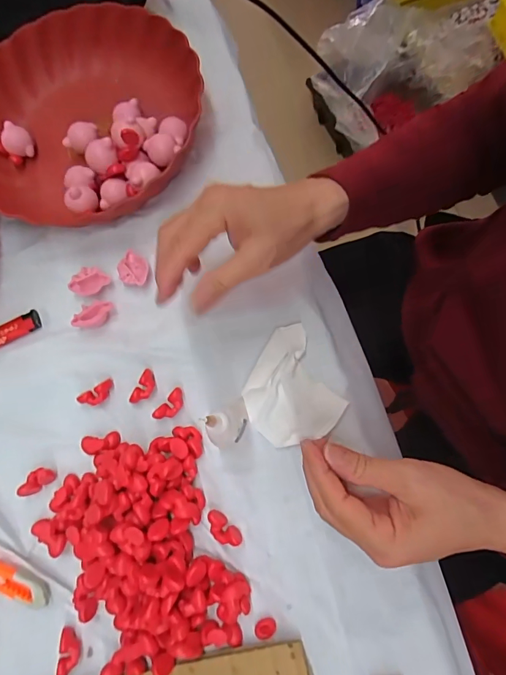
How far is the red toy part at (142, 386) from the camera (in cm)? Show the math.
Edges: (151, 370), (133, 404)
True size ≈ 3.3 cm
Apparent size = √((151 - 133)² + (404 - 370)²) = 38 px
Focal length ≈ 400 px
Depth = focal length · true size / apparent size = 400 · 3.3 / 38 = 34.7 cm
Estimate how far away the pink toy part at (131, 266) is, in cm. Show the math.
Edges: (131, 250), (131, 286)
True size ≈ 3.4 cm
Apparent size = 286 - 250 = 36 px
Depth = focal length · true size / apparent size = 400 · 3.4 / 36 = 37.8 cm
